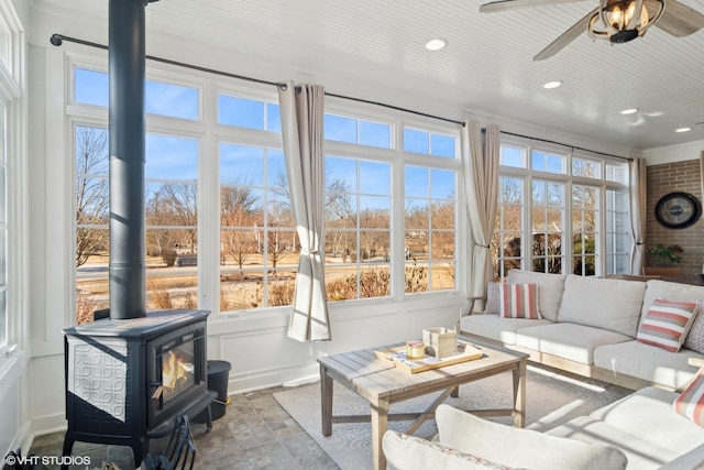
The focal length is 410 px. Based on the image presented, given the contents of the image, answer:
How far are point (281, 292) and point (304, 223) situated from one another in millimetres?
683

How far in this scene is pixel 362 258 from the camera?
4.11 m

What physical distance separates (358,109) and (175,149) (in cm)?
173

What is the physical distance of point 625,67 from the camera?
3.63 metres

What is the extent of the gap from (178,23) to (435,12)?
181 centimetres

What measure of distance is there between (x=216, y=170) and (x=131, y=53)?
1118 millimetres

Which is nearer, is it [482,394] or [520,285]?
[482,394]

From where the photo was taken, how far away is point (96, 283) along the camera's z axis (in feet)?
9.70

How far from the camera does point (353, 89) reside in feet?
12.9

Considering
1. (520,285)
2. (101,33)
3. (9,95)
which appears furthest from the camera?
(520,285)

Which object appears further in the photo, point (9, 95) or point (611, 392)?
point (611, 392)

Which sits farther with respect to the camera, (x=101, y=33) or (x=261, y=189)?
(x=261, y=189)

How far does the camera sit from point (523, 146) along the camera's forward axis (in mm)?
5344

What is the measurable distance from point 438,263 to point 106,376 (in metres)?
3.38

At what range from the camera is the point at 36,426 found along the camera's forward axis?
2.67 metres

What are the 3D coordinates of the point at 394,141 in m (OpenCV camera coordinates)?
(0.44, -0.97, 4.26)

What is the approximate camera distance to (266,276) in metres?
3.60

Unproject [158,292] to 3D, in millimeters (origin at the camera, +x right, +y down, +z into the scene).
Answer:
(-1512, 448, 3199)

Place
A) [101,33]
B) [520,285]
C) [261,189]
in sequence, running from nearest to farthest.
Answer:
[101,33], [261,189], [520,285]

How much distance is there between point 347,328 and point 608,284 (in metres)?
2.46

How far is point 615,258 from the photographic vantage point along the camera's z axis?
661 cm

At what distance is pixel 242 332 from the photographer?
341cm

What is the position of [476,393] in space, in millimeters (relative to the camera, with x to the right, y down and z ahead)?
(1005, 1275, 3287)
